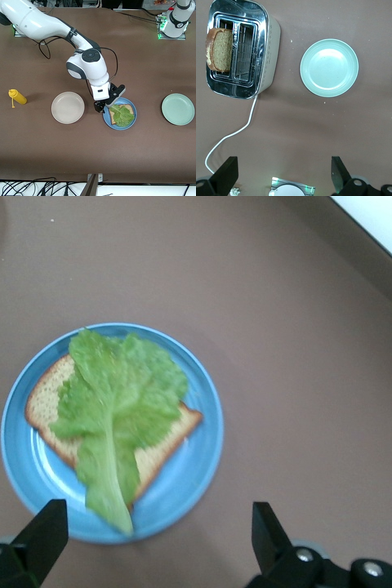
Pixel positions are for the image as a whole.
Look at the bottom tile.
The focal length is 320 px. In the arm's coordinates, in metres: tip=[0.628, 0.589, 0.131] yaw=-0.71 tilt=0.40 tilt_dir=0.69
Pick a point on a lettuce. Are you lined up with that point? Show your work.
Lettuce: at (115, 417)
Going straight down, the gripper lands at: (160, 497)
Error right in the picture: about -0.039 m
Error up in the picture: about 0.065 m
Picture right, in the arm's axes = (cos(yaw), sin(yaw)) = (cos(-0.71), sin(-0.71)) = (0.758, -0.652)
Picture up, in the arm's axes = (-sin(yaw), cos(yaw)) = (0.652, 0.758)
Move = error right * picture right + error up * picture up = -0.039 * (0.758, -0.652) + 0.065 * (0.652, 0.758) = (0.013, 0.075) m
Target = tip + move = (0.628, 0.589) + (0.013, 0.075) = (0.641, 0.664) m
Distance to move = sqrt(0.013^2 + 0.075^2) = 0.076 m
Lined up (within 0.02 m)? 0.076 >= 0.02, so no
